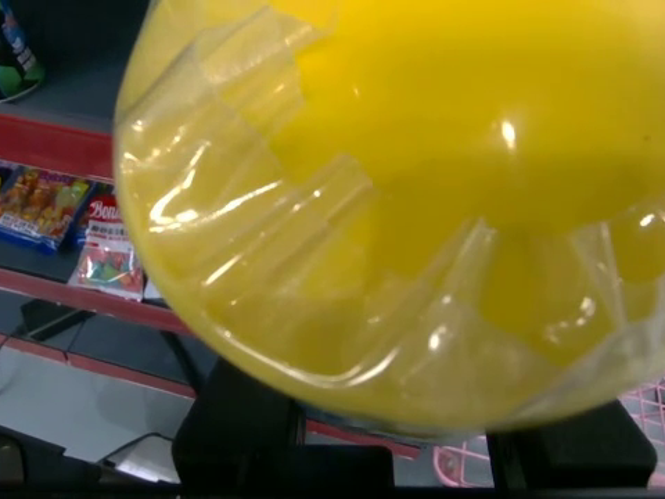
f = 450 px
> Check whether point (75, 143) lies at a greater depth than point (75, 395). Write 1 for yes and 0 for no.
0
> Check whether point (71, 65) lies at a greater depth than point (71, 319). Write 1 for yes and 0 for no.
0
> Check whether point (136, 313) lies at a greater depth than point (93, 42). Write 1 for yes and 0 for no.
1
